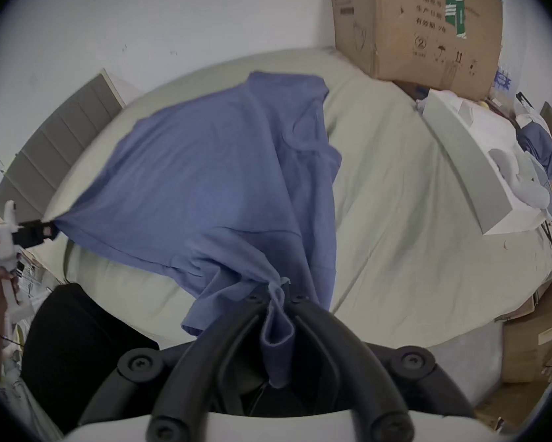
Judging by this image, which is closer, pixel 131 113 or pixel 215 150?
pixel 215 150

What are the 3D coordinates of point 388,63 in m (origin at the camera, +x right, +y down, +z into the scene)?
(0.320, -0.435, 0.336)

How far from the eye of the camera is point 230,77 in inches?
20.84

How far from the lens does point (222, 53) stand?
750 mm

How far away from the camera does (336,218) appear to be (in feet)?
0.64

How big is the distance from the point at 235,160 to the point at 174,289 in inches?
7.63

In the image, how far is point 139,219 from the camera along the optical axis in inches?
9.69

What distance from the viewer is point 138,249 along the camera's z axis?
0.709 ft

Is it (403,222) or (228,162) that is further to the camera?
(228,162)

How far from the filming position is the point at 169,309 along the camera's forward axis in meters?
0.18

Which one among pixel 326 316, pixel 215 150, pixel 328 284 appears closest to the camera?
pixel 326 316

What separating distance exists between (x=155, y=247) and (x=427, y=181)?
369 millimetres

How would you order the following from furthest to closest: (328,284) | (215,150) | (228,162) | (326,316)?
(215,150) → (228,162) → (328,284) → (326,316)

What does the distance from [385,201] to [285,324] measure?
178 millimetres

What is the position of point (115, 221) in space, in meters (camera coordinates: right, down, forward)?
(-0.287, 0.006, 0.256)

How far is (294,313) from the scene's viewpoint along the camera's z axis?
78mm

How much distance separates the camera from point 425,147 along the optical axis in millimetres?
222

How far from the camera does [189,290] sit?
0.18 meters

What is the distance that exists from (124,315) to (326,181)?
32.4 centimetres

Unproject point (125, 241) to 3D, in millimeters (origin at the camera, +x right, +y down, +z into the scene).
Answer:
(-233, 35, 229)

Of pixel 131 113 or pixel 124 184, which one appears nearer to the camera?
pixel 124 184

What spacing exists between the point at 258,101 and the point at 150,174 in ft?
0.84

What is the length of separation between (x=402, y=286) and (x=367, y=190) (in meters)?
0.11
